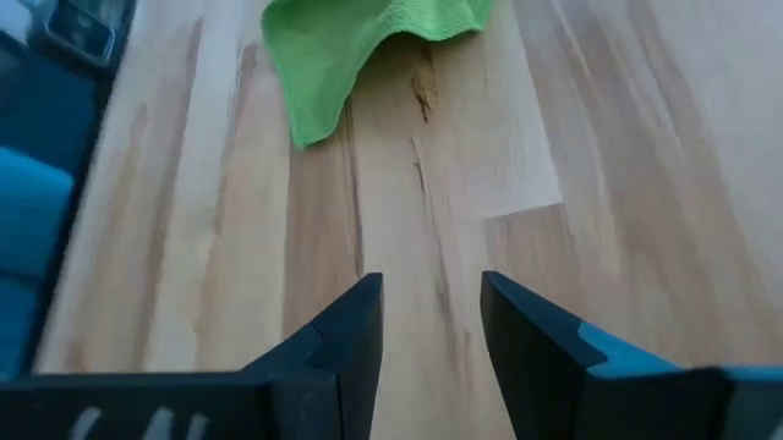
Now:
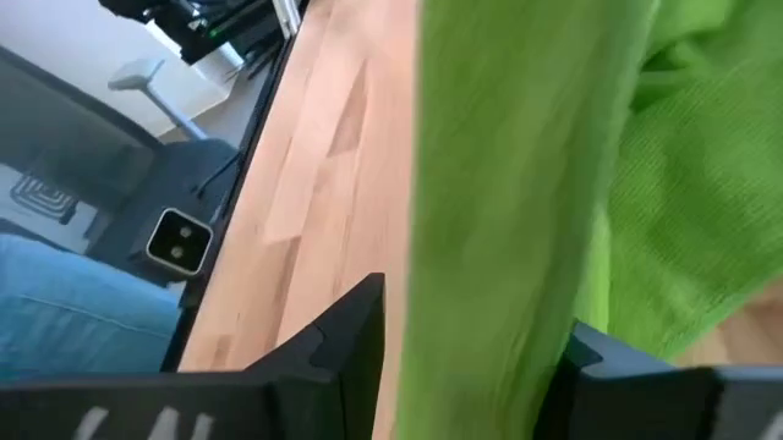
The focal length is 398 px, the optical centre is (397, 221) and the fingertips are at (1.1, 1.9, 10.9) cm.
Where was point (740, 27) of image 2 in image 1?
out of view
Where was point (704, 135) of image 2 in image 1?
out of view
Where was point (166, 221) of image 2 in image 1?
[61, 6]
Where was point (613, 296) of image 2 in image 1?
out of view
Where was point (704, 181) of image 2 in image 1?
out of view
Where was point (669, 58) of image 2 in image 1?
out of view
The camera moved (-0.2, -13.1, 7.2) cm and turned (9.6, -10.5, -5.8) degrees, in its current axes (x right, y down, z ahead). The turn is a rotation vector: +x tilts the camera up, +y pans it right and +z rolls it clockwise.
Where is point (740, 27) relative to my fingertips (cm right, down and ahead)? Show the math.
In image 1: out of view, so can't triangulate
Depth ≈ 16.4 cm
Right of the camera ≈ 14.3 cm
Down from the camera ≈ -8.1 cm
Offset = (right, down, depth) - fingertips = (14.3, -8.1, 16.4) - (1.1, 1.9, 10.9) = (13.2, -10.0, 5.5) cm
Would the fingertips close on that exact spot? no
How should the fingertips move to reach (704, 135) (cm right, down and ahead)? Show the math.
In image 1: out of view, so can't triangulate
Depth ≈ 15.6 cm
Right of the camera ≈ 12.2 cm
Down from the camera ≈ -3.5 cm
Offset = (right, down, depth) - fingertips = (12.2, -3.5, 15.6) - (1.1, 1.9, 10.9) = (11.1, -5.4, 4.7) cm
Would the fingertips close on that exact spot? no
